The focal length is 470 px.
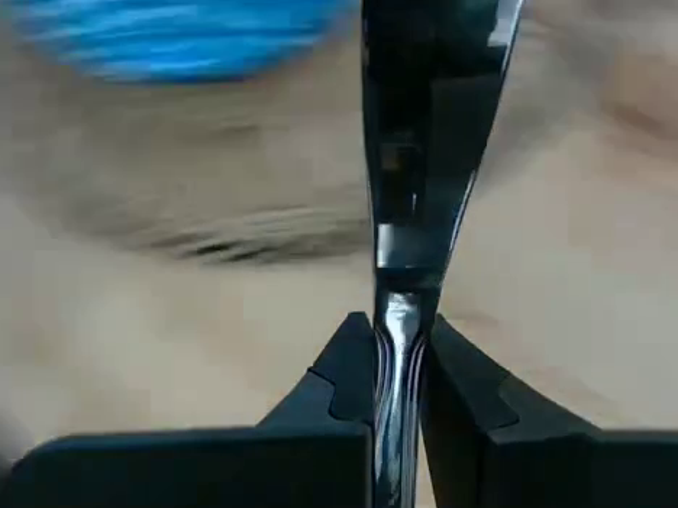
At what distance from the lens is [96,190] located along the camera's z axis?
0.826ft

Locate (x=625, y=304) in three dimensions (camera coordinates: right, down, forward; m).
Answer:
(0.111, 0.020, 0.176)

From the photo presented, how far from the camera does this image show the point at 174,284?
0.24 m

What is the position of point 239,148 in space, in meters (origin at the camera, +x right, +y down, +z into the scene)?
(-0.045, -0.049, 0.217)

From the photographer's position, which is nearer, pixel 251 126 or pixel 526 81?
pixel 526 81

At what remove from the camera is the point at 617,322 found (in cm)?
17.7

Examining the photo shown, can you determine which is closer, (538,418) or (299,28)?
(538,418)

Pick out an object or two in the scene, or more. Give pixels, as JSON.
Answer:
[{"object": "knife", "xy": [420, 133]}]

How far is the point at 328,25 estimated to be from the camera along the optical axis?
19.7cm

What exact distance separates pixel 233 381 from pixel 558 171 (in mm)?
178

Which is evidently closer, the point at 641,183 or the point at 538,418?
the point at 538,418

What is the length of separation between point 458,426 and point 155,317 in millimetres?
210

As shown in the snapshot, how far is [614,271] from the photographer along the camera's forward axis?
176 millimetres

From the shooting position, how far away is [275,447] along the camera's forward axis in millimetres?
34

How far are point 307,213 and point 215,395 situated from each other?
0.11 m

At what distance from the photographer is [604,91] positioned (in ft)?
0.55

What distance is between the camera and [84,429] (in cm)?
27.3

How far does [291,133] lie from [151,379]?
15.2cm
